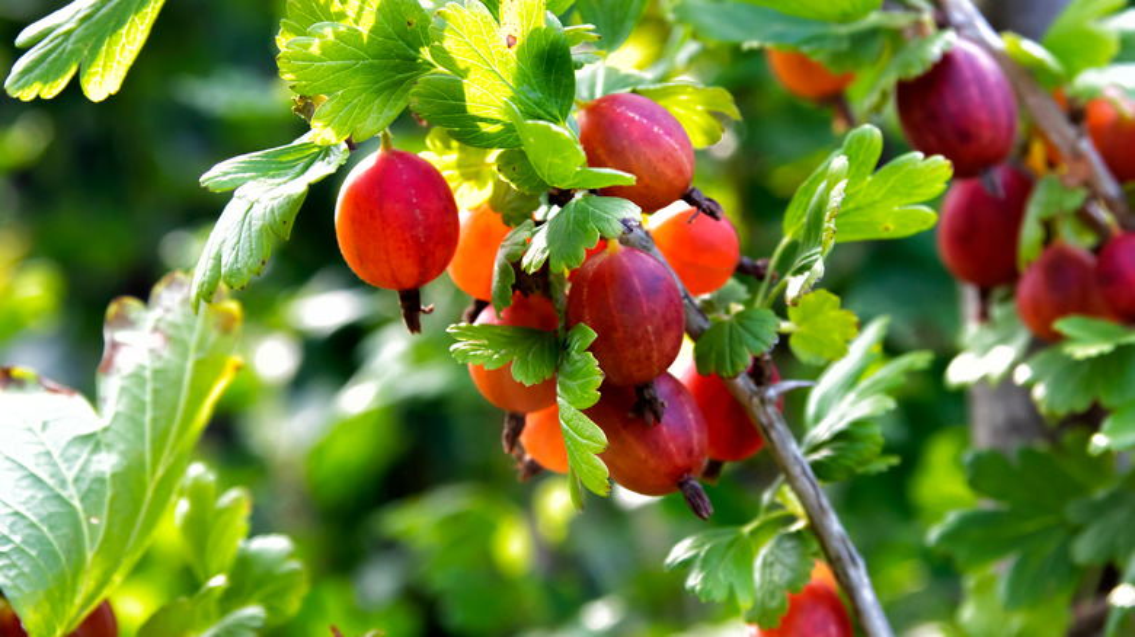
Does the red gooseberry seen at (396, 224) surpass 2 in in width?
Answer:
Nope.
What is the real-world size of the red gooseberry seen at (396, 224) at its longest (inches)? Digits only.
Answer:
1
How wide is the ripe berry cluster seen at (598, 298) where the fingers would close on it (inches)? Digits only.
Answer:
2
Can you tell how far the serrated leaf seen at (258, 208) is from the camera (inches)? Digits only.
Answer:
9
Which of the serrated leaf seen at (258, 208) and the ripe berry cluster seen at (598, 298) is the physically bigger object?
Answer:
ripe berry cluster
